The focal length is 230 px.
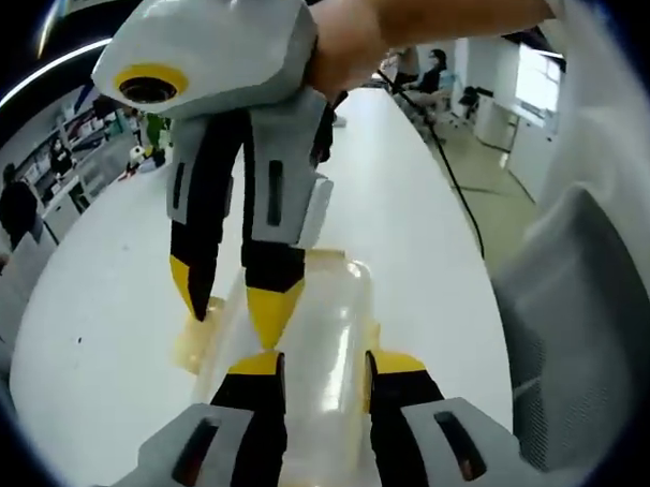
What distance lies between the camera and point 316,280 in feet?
0.811

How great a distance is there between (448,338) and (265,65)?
252 millimetres

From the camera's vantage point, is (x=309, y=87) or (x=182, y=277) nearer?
(x=309, y=87)

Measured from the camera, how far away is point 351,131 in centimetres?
59.3

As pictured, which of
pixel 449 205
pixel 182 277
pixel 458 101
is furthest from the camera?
pixel 458 101

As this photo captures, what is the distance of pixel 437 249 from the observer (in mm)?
276

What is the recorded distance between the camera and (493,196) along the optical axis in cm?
175.5

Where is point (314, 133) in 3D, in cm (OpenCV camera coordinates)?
(-0.4, -4.2, 8.1)

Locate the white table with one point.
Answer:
(95,279)

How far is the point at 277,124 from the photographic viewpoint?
3.14 inches

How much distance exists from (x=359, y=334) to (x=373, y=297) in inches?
1.80

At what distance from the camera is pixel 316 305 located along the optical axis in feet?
0.745

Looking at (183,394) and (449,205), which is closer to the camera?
(183,394)

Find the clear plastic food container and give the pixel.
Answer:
[333, 311]

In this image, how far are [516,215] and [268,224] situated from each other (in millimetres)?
2353

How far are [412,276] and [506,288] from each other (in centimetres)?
13.5

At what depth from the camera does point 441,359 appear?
0.178m

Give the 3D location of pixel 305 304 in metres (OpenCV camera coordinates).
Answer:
(-0.020, 0.062, 0.229)

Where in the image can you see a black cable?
[459,192]

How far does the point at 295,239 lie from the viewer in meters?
0.092

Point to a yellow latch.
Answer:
(196, 340)

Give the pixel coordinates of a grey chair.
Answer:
(578, 341)
